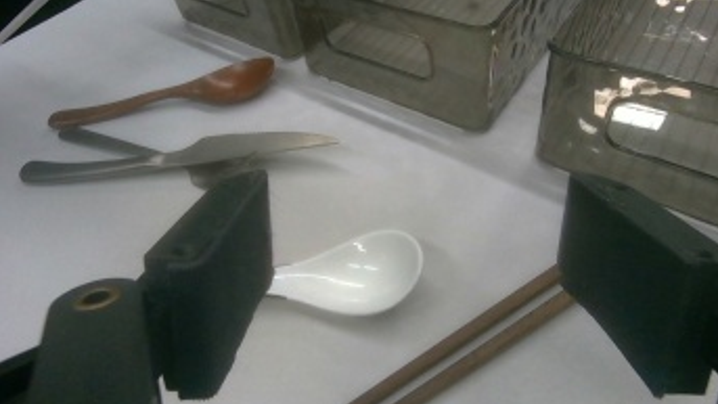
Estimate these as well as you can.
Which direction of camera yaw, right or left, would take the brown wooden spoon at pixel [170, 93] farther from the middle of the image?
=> Right
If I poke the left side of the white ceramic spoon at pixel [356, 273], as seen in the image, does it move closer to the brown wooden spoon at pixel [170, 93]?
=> No
